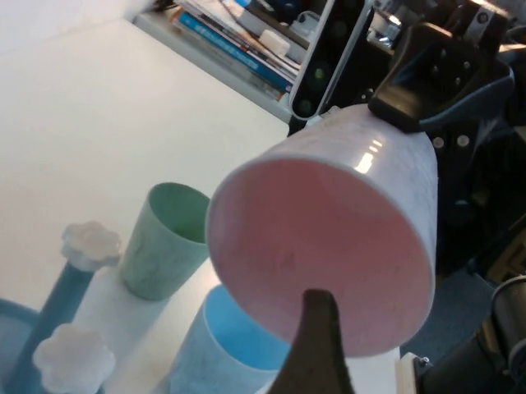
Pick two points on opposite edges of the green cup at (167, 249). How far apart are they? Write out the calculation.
Physical span ~ 11.1 cm
Opposite edges: (149, 299), (191, 188)
Apparent span = sqrt((191 - 149)**2 + (299 - 188)**2) = 119 px
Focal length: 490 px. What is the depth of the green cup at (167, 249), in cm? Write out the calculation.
Depth = focal length * physical span / apparent span = 490 * 11.1 / 119 = 45.7 cm
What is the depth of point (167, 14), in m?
1.306
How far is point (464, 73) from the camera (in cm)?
23.2
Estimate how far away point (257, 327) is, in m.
0.409
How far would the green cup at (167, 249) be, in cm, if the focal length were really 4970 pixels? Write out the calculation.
Depth = focal length * physical span / apparent span = 4970 * 11.1 / 119 = 463.6 cm
